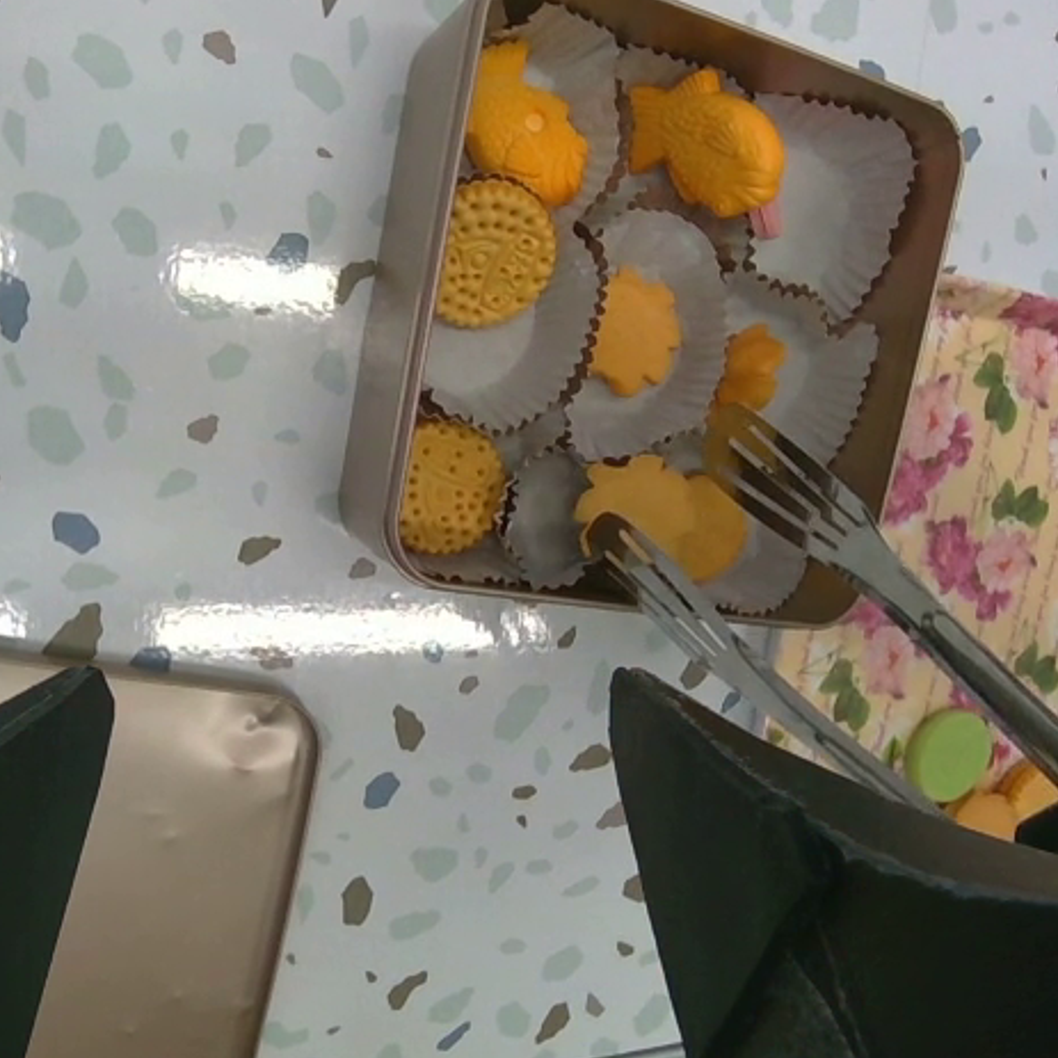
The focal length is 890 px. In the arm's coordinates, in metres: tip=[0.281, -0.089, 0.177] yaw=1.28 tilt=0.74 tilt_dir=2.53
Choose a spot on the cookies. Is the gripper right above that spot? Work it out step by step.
Cookies: pixel (497, 254)
Spot straight below the gripper: (238, 541)
Gap right in the image ≈ 0.082 m
Gap up in the image ≈ 0.095 m
Image right, in the arm's axes = (cos(yaw), sin(yaw)) = (cos(1.28), sin(1.28)) = (0.287, 0.958)
Image up, in the arm's axes = (-sin(yaw), cos(yaw)) = (-0.958, 0.287)
Move = gap right · image right + gap up · image up = 0.082 · (0.287, 0.958) + 0.095 · (-0.958, 0.287) = (-0.067, 0.106) m
New position = tip + move = (0.281, -0.089) + (-0.067, 0.106) = (0.214, 0.017) m
Distance to move = √((-0.067)² + 0.106²) = 0.125 m
Lined up (within 0.02 m)? 0.125 ≥ 0.02, so no
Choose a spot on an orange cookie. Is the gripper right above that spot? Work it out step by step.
Orange cookie: pixel (666, 510)
Spot straight below the gripper: (238, 541)
Gap right in the image ≈ 0.141 m
Gap up in the image ≈ 0.011 m
Image right, in the arm's axes = (cos(yaw), sin(yaw)) = (cos(1.28), sin(1.28)) = (0.287, 0.958)
Image up, in the arm's axes = (-sin(yaw), cos(yaw)) = (-0.958, 0.287)
Move = gap right · image right + gap up · image up = 0.141 · (0.287, 0.958) + 0.011 · (-0.958, 0.287) = (0.030, 0.138) m
New position = tip + move = (0.281, -0.089) + (0.030, 0.138) = (0.311, 0.049) m
Distance to move = √(0.030² + 0.138²) = 0.141 m
Lined up (within 0.02 m)? 0.141 ≥ 0.02, so no
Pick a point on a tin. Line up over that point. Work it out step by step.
Tin: pixel (396, 369)
Spot straight below the gripper: (238, 541)
Gap right in the image ≈ 0.044 m
Gap up in the image ≈ 0.057 m
Image right, in the arm's axes = (cos(yaw), sin(yaw)) = (cos(1.28), sin(1.28)) = (0.287, 0.958)
Image up, in the arm's axes = (-sin(yaw), cos(yaw)) = (-0.958, 0.287)
Move = gap right · image right + gap up · image up = 0.044 · (0.287, 0.958) + 0.057 · (-0.958, 0.287) = (-0.042, 0.059) m
New position = tip + move = (0.281, -0.089) + (-0.042, 0.059) = (0.239, -0.030) m
Distance to move = √((-0.042)² + 0.059²) = 0.072 m
Lined up already (within 0.02 m)? 0.072 ≥ 0.02, so no
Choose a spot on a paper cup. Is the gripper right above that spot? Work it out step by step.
Paper cup: pixel (542, 362)
Spot straight below the gripper: (238, 541)
Gap right in the image ≈ 0.103 m
Gap up in the image ≈ 0.061 m
Image right, in the arm's axes = (cos(yaw), sin(yaw)) = (cos(1.28), sin(1.28)) = (0.287, 0.958)
Image up, in the arm's axes = (-sin(yaw), cos(yaw)) = (-0.958, 0.287)
Move = gap right · image right + gap up · image up = 0.103 · (0.287, 0.958) + 0.061 · (-0.958, 0.287) = (-0.029, 0.116) m
New position = tip + move = (0.281, -0.089) + (-0.029, 0.116) = (0.252, 0.027) m
Distance to move = √((-0.029)² + 0.116²) = 0.120 m
Lined up (within 0.02 m)? 0.120 ≥ 0.02, so no
